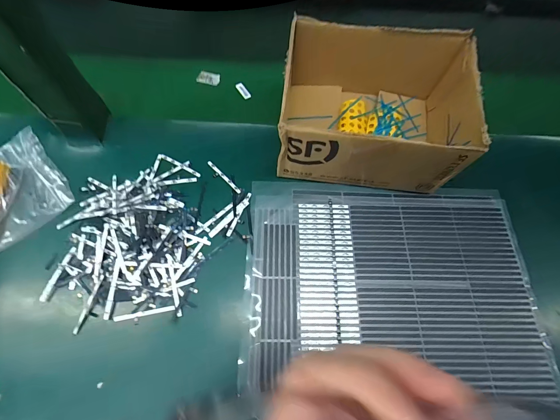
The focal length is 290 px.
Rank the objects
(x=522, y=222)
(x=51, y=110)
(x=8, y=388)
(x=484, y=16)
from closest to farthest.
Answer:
(x=8, y=388) < (x=51, y=110) < (x=484, y=16) < (x=522, y=222)

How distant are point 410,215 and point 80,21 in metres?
0.798

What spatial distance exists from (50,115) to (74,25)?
48.1cm

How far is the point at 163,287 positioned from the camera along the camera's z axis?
307 mm

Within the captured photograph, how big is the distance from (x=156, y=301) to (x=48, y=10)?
0.684 metres

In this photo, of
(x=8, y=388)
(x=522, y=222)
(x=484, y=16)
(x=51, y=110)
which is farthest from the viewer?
(x=522, y=222)

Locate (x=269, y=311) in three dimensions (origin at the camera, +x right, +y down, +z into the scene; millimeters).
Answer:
(-11, 106, 304)

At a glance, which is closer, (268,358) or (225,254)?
(268,358)

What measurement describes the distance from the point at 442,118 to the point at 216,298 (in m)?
0.340

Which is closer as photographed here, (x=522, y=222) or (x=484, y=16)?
(x=484, y=16)

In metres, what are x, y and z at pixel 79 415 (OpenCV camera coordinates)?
(-0.180, 0.185, 0.262)

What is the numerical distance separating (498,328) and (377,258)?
5.38 inches

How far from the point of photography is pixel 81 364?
0.281 meters

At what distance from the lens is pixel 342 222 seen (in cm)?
34.3

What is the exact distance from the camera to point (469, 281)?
0.319 metres

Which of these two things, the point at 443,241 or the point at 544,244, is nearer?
the point at 443,241

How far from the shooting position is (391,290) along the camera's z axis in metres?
0.315

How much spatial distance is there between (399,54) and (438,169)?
15.9 cm

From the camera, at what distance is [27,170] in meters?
0.352

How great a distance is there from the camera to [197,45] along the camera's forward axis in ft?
2.569

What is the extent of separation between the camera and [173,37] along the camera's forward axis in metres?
0.764

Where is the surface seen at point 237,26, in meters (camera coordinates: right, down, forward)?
(-0.110, -0.474, 0.760)

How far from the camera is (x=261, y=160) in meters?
0.392
